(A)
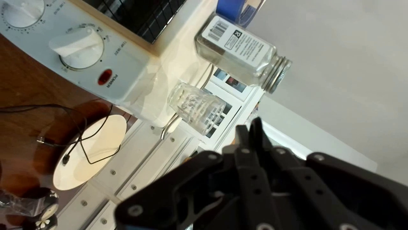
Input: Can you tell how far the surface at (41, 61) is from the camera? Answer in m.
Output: 0.22m
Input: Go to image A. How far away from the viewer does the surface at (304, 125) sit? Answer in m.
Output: 2.49m
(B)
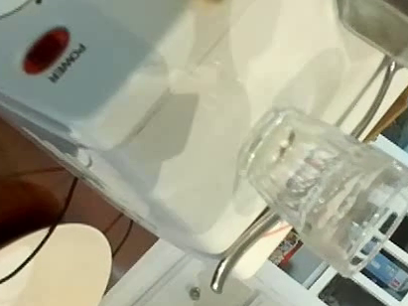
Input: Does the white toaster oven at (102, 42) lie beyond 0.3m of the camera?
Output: no
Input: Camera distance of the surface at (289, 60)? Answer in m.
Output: 0.28m
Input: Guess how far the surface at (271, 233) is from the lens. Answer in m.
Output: 0.39m
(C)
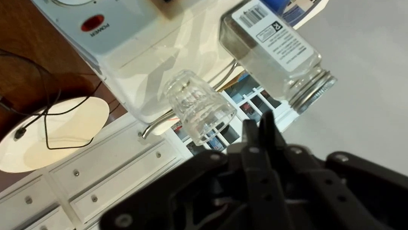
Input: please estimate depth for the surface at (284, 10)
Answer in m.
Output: 0.25m
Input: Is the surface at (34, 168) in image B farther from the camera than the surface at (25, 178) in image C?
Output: no
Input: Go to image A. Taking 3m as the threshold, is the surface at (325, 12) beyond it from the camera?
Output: no
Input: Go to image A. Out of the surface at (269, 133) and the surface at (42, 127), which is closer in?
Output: the surface at (42, 127)
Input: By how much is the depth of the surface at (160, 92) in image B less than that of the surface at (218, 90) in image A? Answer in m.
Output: 1.86m
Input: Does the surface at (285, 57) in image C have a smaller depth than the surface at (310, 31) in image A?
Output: yes
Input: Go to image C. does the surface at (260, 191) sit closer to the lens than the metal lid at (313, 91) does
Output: yes
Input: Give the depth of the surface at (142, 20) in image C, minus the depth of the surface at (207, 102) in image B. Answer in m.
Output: -0.07m
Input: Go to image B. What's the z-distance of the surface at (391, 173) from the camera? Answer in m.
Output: 0.28m
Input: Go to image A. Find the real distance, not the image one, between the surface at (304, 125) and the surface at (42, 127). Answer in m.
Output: 2.46m
